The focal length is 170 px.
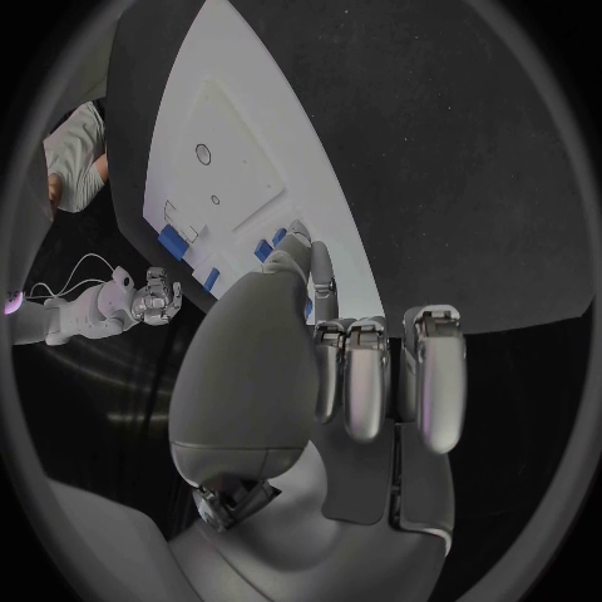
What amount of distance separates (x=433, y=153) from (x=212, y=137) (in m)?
0.20

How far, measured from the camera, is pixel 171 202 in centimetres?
18.5

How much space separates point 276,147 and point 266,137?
0.01 m

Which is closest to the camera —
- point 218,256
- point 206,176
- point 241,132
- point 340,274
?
point 241,132

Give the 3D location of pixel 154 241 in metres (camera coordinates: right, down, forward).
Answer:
(-0.403, -0.136, 0.342)

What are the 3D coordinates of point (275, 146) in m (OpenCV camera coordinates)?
(-0.025, -0.115, 0.127)

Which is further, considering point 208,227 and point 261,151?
point 208,227

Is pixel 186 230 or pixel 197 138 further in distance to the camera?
pixel 186 230

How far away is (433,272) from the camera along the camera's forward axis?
0.556 feet

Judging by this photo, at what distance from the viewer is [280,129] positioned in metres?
0.12

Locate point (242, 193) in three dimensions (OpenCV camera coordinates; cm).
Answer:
(-6.7, -9.7, 16.4)

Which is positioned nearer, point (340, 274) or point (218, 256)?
point (340, 274)

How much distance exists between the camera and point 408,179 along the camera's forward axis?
115 millimetres

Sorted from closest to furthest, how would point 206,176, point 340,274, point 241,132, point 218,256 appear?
point 241,132
point 206,176
point 340,274
point 218,256

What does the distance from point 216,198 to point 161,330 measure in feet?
3.52

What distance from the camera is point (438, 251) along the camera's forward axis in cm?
14.8

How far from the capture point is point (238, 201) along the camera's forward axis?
17.3 centimetres

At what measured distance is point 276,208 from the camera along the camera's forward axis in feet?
0.58

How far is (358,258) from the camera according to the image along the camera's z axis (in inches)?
7.68

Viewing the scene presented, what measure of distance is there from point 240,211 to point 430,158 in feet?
0.66

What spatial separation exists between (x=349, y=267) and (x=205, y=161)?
20.1 centimetres

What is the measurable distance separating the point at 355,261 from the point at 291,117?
0.471ft

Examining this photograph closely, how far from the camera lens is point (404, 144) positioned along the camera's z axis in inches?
3.82
